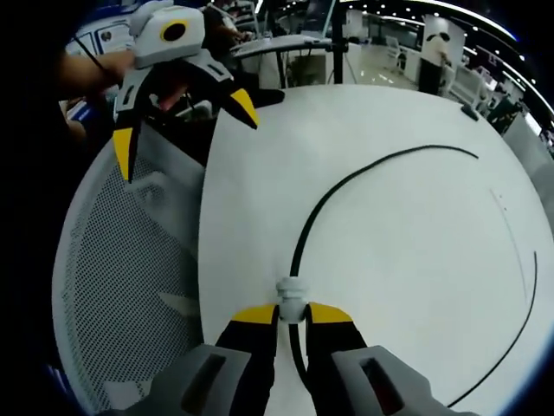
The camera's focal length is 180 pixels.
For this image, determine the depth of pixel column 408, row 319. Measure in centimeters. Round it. 15 cm or so.
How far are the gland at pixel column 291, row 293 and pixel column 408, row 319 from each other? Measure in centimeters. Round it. Looks like 15 cm.
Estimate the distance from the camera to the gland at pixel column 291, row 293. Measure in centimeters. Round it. The camera is 12 cm from the gland at pixel column 291, row 293.
